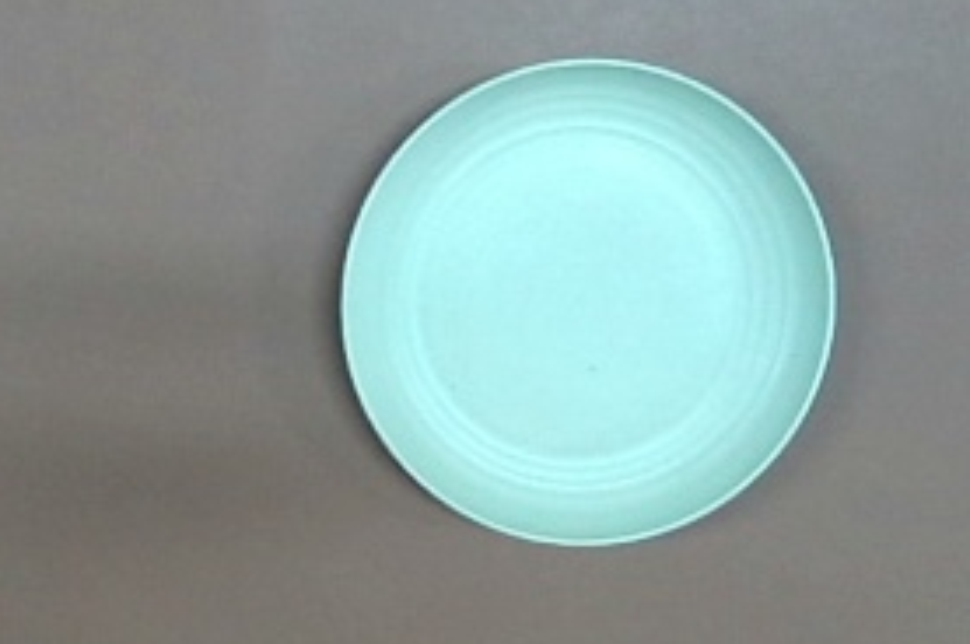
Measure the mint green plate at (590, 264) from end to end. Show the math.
Real size ≈ 22.4 cm
Endpoints: (344, 302), (831, 302)
Size in pixels = 831 - 344 = 487 px
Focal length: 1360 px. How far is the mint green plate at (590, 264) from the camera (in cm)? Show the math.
Distance = focal length · real size / size in pixels = 1360 · 22.4 / 487 = 62.6 cm
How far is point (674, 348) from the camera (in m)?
0.638
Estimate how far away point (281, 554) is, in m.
0.664
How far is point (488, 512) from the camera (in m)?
0.640
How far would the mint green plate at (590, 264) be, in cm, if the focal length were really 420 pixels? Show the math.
Distance = focal length · real size / size in pixels = 420 · 22.4 / 487 = 19.3 cm
